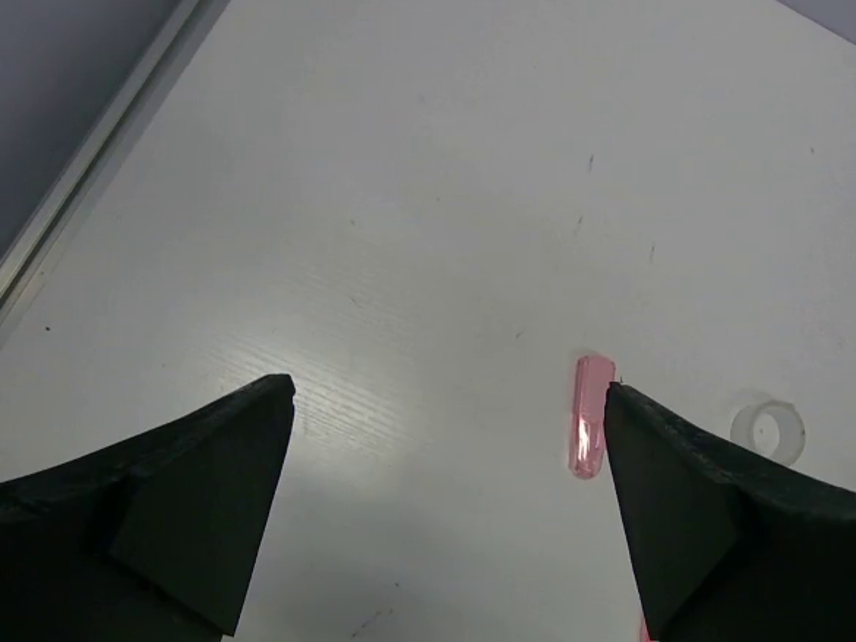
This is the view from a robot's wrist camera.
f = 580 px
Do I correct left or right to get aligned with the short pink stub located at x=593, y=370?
Confirmed: right.
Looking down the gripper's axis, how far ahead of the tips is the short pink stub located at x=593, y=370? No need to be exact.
15cm along the approach axis.
